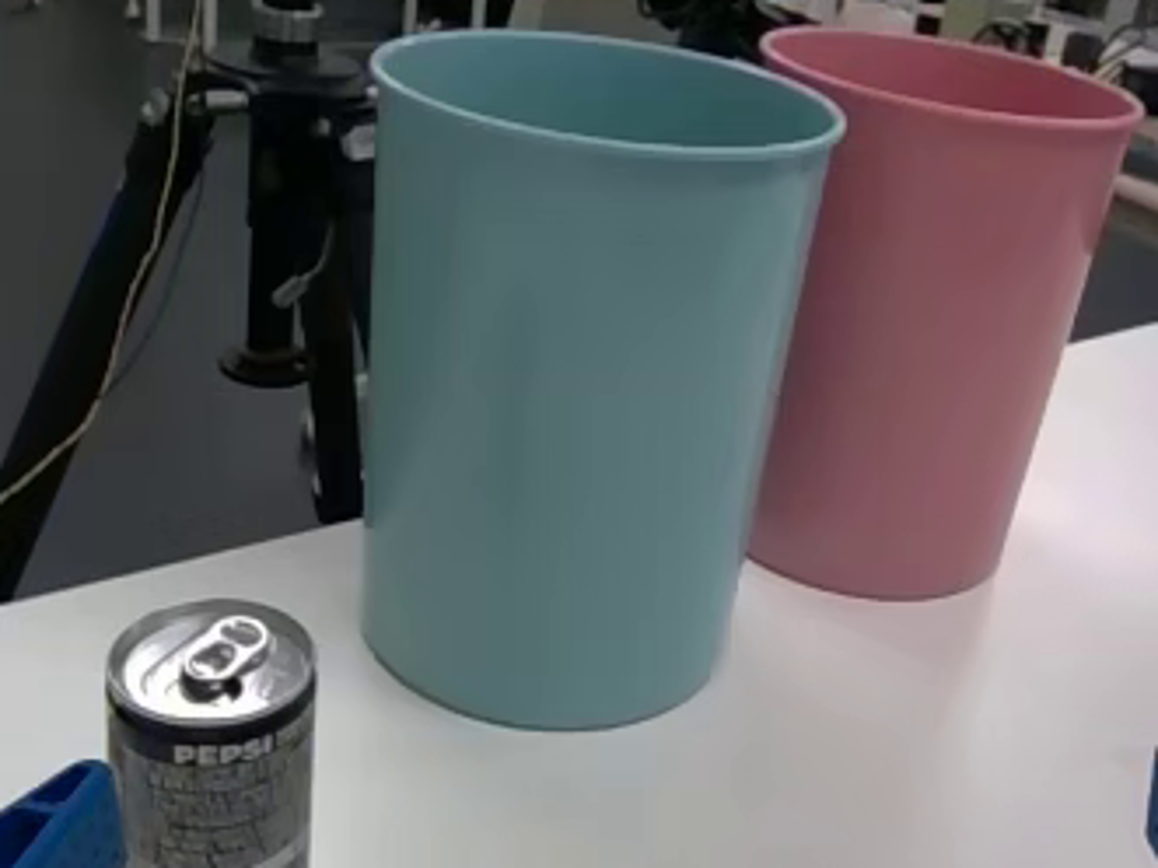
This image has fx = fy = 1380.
1. Please estimate the real-world length of the light blue bin at x=582, y=330, taking its longest visible dimension. Use cm. No need to be exact. Digits only.
27
2. Depth of the light blue bin at x=582, y=330 from the viewer (cm)? No need to be exact. Digits only.
43
3. Teleop here, how wide is the light blue bin at x=582, y=330 so I can set the jaws (cm)? No need to be exact. Digits only.
14
4. How much distance separates the camera from the pink bin at x=953, y=243 (cm)? No need to be exact. Digits only.
54
5. How much distance separates the camera from the can at x=215, y=740 (cm)? No need to be exact. Digits only.
33
